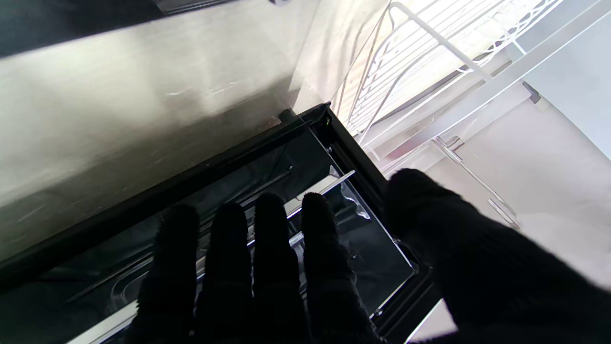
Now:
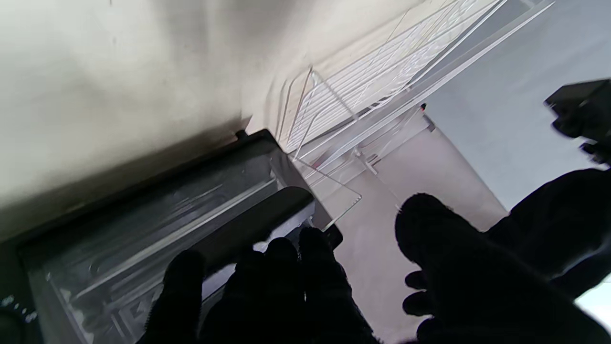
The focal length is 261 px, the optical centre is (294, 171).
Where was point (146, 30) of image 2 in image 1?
out of view
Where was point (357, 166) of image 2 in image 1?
[434, 152]
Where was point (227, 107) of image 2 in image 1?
[260, 74]
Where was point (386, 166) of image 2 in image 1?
[471, 149]
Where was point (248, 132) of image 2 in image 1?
[296, 111]
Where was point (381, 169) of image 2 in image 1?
[465, 154]
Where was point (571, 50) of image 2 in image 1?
out of view
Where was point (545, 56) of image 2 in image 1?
out of view
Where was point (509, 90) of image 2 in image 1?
out of view
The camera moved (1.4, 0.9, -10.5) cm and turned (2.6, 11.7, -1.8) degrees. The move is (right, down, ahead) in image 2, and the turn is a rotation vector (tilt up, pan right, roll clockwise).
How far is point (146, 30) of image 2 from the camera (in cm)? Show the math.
Match in image 1: out of view, so can't triangulate
Depth by eye ≈ 13.9 cm
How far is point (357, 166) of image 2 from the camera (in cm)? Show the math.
Match in image 1: (434, 152)
Lens distortion: small
Corrected for the turn = (434, 152) rotated by (-2.6, -11.7, 1.8) degrees = (371, 168)
Parallax in x = 371 - 357 = 14 px
Pixels from centre = 371 - 294 = 77 px
Depth = (focal length × move right - pixels from centre × move ahead) / parallax = (261 × 1.4 - 77 × (-10.5)) / 14 = (365.4 - (-808.5)) / 14 = 1173.9 / 14 = 83.9 cm
